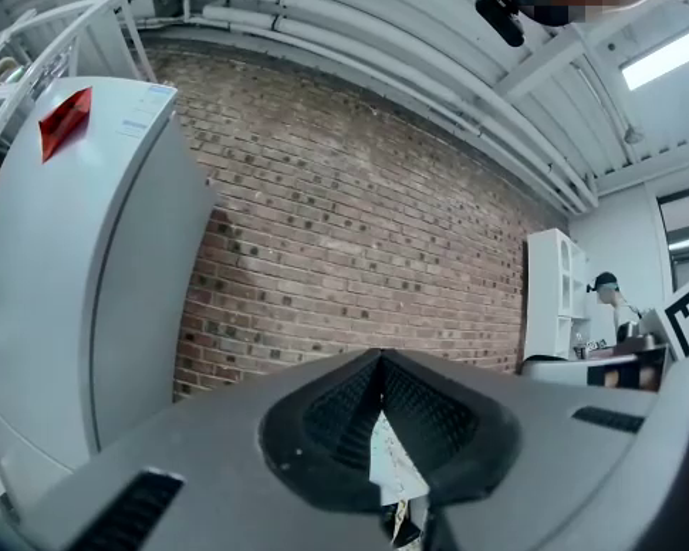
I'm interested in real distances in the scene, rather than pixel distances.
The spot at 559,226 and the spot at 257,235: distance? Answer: Straight line: 295.7 cm.
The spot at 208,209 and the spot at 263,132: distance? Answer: Straight line: 50.1 cm.
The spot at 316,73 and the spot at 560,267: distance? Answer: Straight line: 214.4 cm.
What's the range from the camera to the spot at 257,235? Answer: The camera is 90.1 cm from the spot at 257,235.
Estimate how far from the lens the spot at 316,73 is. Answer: I'd estimate 100.6 cm.
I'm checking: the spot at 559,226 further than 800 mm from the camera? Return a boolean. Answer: true
